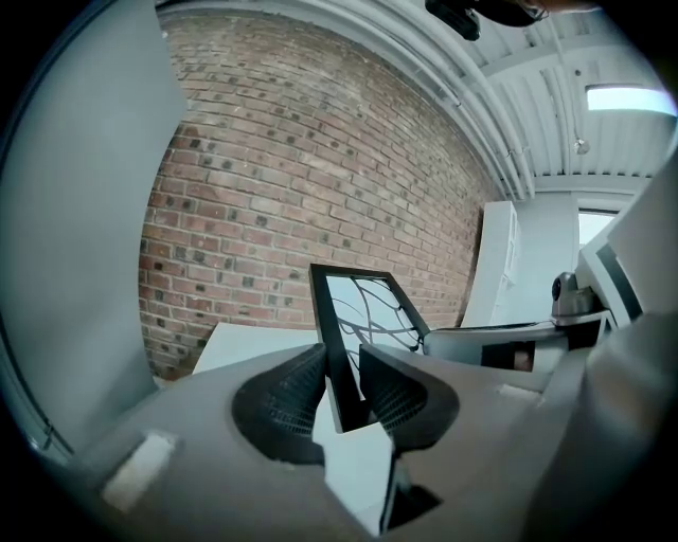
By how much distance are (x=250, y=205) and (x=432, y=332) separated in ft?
2.034

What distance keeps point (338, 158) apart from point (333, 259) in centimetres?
44.0

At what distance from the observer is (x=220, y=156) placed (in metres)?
0.419

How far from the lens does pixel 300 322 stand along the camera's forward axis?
2.142ft

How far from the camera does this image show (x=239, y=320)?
545 mm

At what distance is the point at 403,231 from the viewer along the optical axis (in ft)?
2.667

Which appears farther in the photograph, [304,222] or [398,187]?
[398,187]

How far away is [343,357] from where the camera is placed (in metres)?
0.113

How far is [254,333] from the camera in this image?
0.505 meters

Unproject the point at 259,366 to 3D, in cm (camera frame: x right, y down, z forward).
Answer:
(-4.3, 5.1, 7.0)

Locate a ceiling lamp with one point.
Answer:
(630, 98)

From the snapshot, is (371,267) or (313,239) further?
(371,267)

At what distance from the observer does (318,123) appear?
535mm

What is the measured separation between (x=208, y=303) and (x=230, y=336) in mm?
165

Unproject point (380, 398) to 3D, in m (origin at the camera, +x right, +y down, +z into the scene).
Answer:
(0.023, 0.078, 0.078)

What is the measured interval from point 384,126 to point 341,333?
986 millimetres

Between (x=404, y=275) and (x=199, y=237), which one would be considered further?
(x=404, y=275)

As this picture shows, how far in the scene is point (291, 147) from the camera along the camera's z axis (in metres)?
0.518
